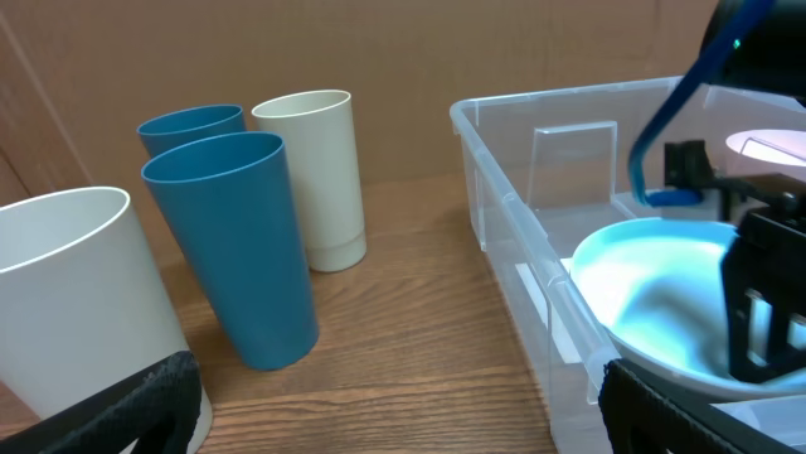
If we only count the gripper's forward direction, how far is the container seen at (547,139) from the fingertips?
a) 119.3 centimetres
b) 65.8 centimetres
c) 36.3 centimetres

c) 36.3 centimetres

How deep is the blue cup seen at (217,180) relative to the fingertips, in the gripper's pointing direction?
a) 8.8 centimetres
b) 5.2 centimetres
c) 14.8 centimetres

c) 14.8 centimetres

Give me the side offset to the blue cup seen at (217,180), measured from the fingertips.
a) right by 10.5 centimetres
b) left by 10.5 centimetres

b) left by 10.5 centimetres

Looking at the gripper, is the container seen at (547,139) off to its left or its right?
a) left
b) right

b) right

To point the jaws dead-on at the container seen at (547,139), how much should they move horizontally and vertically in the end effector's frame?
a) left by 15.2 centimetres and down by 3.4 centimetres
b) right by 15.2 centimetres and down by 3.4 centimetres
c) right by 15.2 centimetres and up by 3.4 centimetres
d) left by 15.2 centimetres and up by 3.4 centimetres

b) right by 15.2 centimetres and down by 3.4 centimetres

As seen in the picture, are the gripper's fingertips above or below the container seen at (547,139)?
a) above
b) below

b) below

